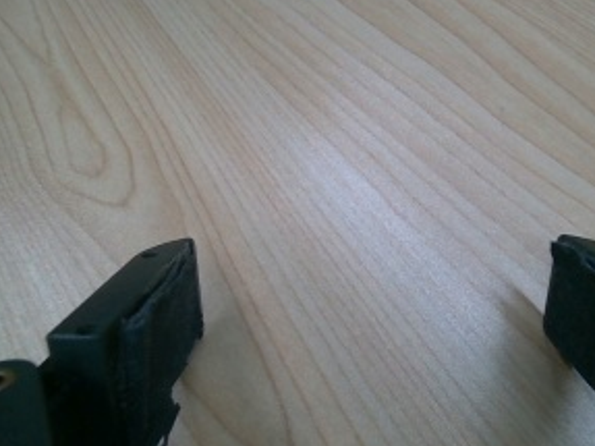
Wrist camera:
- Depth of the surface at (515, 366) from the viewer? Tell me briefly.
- About 3.7 inches from the camera.
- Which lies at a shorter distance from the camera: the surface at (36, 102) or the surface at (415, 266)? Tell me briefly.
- The surface at (415, 266).
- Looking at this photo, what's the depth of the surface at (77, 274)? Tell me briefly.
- Maybe 4.4 inches.
